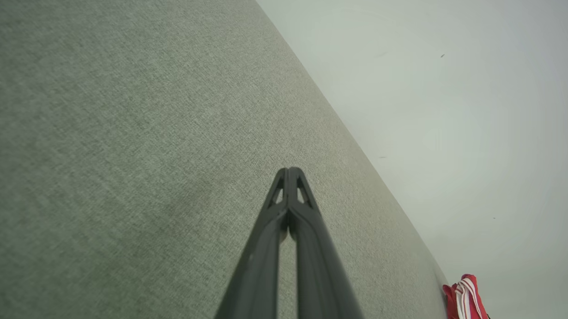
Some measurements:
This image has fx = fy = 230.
Question: Taking point (x=72, y=18) as the closer one, how much farther is the garment near (x=465, y=301)? No need to be exact.
Answer: Approx. 11 inches.

Question: Tell me how far it is between point (x=366, y=175) and the garment near (x=465, y=301). No need to be exact.
Answer: Approx. 12 inches.

Question: Estimate, in the real 3D scene, the distance from point (x=203, y=84) to point (x=72, y=18). No need to be exact.
Answer: Approx. 3 inches.

Question: Give the depth of point (x=325, y=67) relative to the camera. No need to be exact.
Answer: Approx. 22 inches.

Question: Range to point (x=156, y=83)? No need to be exact.
Answer: Approx. 6 inches.

Question: Which is at less depth: point (x=366, y=175) or point (x=489, y=112)?
Answer: Point (x=366, y=175).

Question: Looking at this photo, what's the depth of point (x=203, y=84)? No need to be exact.
Answer: Approx. 7 inches.

Question: What's the camera depth reading for point (x=476, y=245)? No need to be exact.
Answer: Approx. 29 inches.

